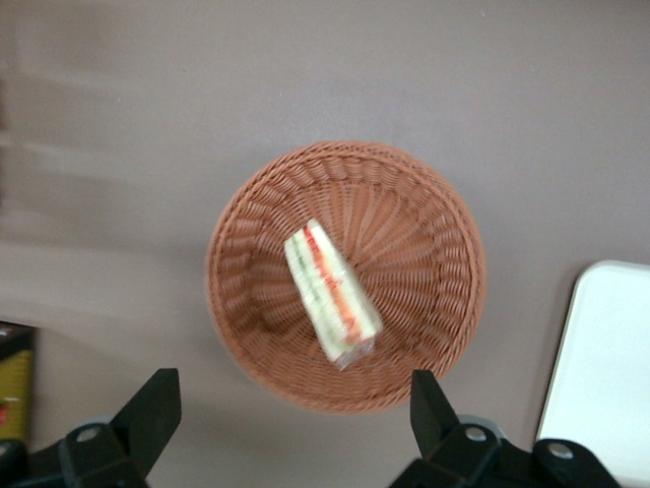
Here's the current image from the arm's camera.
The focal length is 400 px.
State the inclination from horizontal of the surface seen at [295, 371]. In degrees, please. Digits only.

54

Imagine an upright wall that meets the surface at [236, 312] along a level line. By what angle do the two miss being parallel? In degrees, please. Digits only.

30

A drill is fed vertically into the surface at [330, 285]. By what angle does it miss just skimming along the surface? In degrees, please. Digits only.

48

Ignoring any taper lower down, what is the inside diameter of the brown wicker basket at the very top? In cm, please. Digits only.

28

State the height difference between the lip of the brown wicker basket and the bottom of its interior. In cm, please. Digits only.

4

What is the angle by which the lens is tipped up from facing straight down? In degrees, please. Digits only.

8

